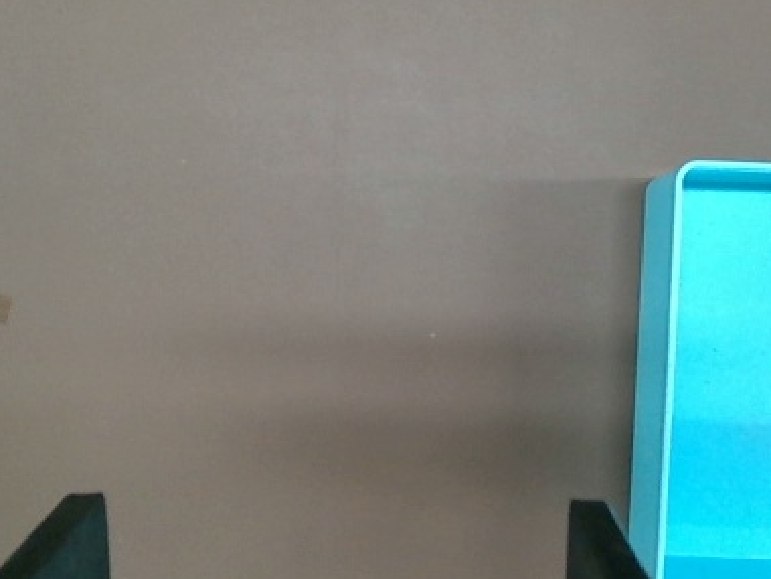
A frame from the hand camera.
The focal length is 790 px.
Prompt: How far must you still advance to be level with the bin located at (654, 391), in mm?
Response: 383

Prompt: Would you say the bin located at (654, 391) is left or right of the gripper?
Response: right

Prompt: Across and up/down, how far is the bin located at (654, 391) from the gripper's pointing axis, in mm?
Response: right: 198 and down: 98

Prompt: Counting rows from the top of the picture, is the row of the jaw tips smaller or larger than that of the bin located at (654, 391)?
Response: larger

